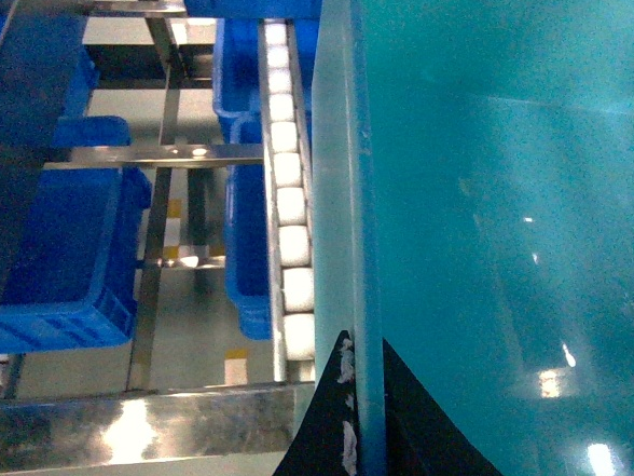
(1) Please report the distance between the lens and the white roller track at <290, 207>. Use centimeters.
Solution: The distance from the camera to the white roller track at <290, 207> is 34.0 centimeters.
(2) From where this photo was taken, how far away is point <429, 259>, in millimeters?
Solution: Point <429, 259> lies at roughly 194 millimeters from the camera.
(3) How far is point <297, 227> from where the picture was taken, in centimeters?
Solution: From where the picture was taken, point <297, 227> is about 33.6 centimeters away.
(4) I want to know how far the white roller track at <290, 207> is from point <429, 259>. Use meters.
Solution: Going straight from the white roller track at <290, 207> to point <429, 259> covers 0.166 meters.
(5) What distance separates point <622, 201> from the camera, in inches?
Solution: From the lens, point <622, 201> is about 8.7 inches away.
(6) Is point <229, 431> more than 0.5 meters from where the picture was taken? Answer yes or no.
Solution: No
